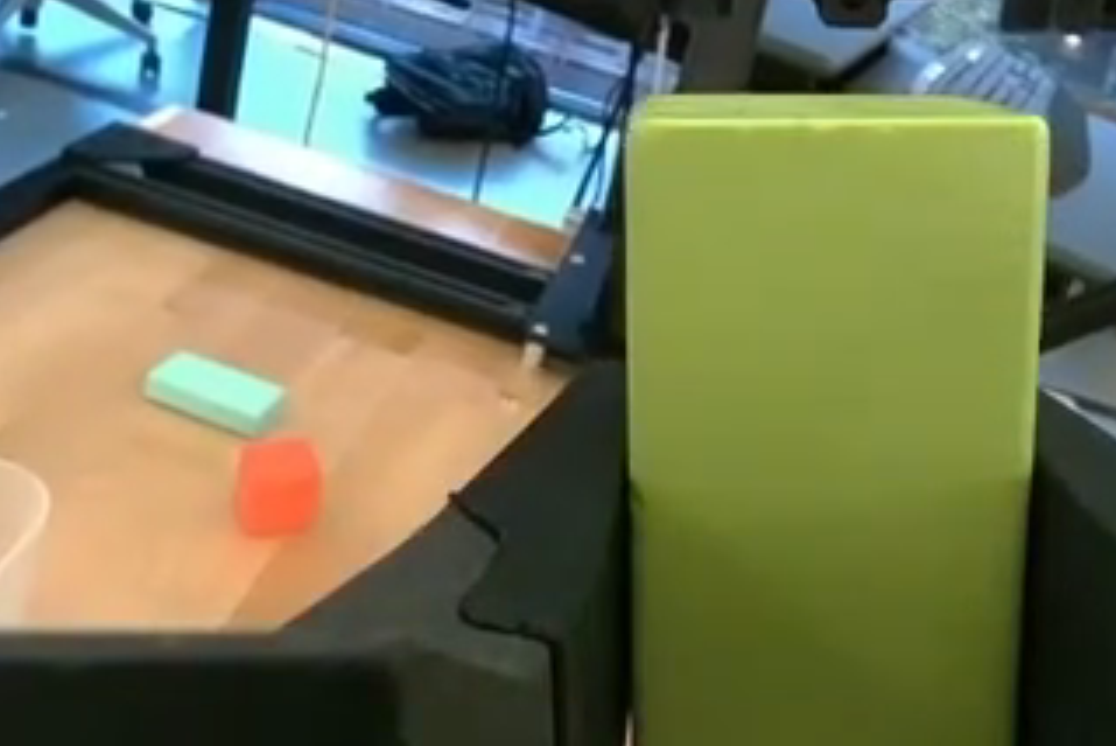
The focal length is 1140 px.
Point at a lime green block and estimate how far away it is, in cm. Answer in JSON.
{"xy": [830, 211], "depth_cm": 8.2}
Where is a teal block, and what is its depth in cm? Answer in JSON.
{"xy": [194, 387], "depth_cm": 58.0}
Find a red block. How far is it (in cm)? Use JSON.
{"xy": [278, 471], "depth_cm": 51.8}
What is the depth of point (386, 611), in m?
0.062
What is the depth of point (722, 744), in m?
0.087
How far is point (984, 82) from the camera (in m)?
1.292
